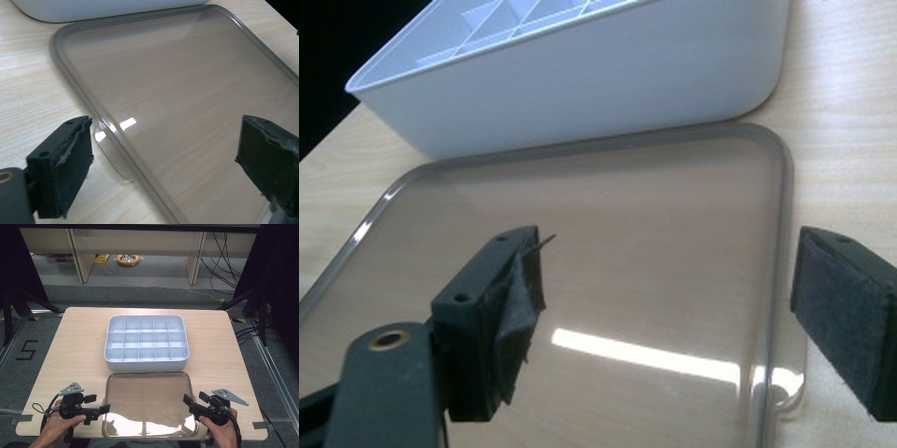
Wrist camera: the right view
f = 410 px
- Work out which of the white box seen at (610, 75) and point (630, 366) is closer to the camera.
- Looks like point (630, 366).
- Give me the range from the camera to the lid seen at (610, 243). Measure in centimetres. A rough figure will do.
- Around 21cm.
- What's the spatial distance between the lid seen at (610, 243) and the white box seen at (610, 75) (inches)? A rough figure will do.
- Estimated: 4in.
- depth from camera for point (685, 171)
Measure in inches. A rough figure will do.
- I'd estimate 8in.
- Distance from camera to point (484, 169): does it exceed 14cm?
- Yes.
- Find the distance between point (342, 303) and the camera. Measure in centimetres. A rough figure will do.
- About 34cm.
